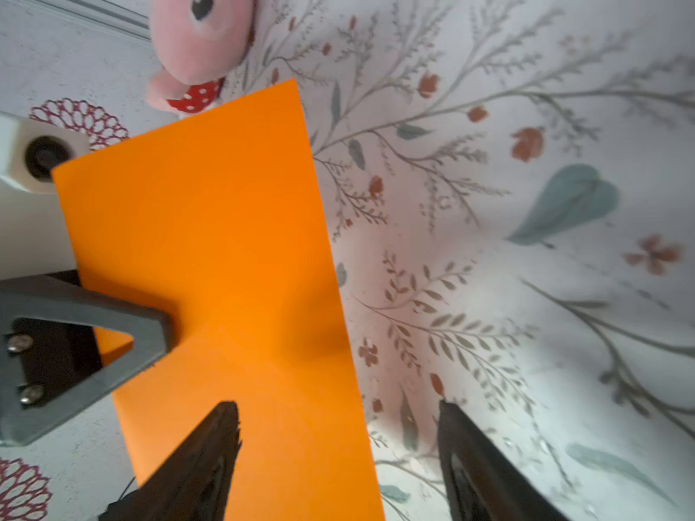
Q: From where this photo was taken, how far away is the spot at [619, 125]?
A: 9.0 cm
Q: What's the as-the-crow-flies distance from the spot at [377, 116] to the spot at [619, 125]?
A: 10.7 cm
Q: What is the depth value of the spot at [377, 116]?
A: 16.5 cm
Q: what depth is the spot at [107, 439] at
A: 61.5 cm
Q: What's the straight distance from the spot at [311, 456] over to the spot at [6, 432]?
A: 12.6 cm
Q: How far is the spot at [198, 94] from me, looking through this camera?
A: 34.3 cm
